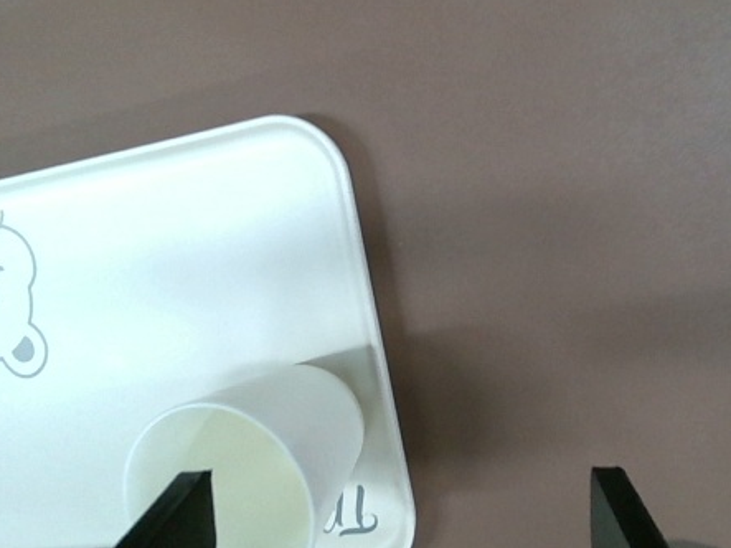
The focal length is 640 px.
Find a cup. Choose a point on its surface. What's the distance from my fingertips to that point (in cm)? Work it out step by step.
Where the fingertips would meet: pixel (402, 479), depth ≈ 16.4 cm
Cup: pixel (278, 438), depth ≈ 22.0 cm
Forward = object depth − fingertip depth = 22.0 − 16.4 = 5.6 cm
Right of the fingertips ≈ -4.6 cm
Down from the fingertips ≈ 0.6 cm
Total distance = √(forward² + right² + down²) = √(5.6² + (-4.6)² + 0.6²) = 7.3 cm
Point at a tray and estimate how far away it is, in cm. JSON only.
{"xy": [101, 292], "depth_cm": 32.2}
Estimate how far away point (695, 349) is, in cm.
26.6
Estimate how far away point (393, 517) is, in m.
0.300
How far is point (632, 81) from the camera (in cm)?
25.9
